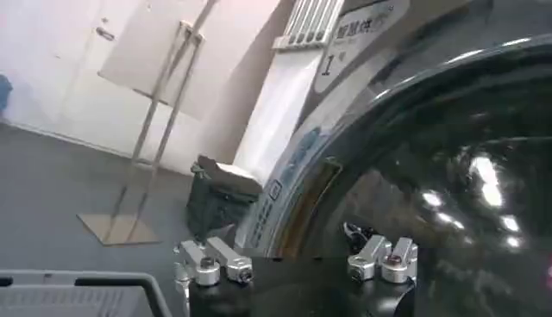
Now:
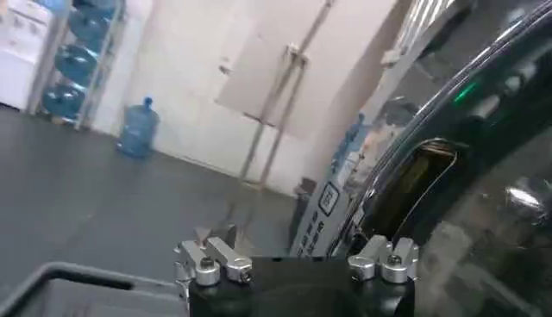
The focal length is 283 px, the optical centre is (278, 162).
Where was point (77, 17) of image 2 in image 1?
out of view
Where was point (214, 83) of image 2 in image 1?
[90, 46]
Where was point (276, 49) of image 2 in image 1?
[168, 23]
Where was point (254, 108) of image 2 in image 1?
[145, 84]
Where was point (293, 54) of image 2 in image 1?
[188, 31]
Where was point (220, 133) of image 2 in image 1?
[101, 108]
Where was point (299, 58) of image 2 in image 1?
[194, 35]
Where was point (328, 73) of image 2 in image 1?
[222, 54]
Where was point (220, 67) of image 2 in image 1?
[97, 29]
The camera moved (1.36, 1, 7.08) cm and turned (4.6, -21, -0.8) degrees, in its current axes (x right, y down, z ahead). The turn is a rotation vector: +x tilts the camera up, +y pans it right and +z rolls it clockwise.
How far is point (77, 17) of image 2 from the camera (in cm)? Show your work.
Match in image 1: out of view, so can't triangulate
Depth ≈ 230.9 cm
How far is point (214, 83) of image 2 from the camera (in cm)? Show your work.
Match in image 1: (90, 46)
Lens distortion: small
Without the rotation = (90, 46) rotated by (-4.6, 21, 0.8) degrees = (219, 85)
Disparity in x = 219 − 214 = 5 px, too small to triangulate
Depth ≈ 295.0 cm
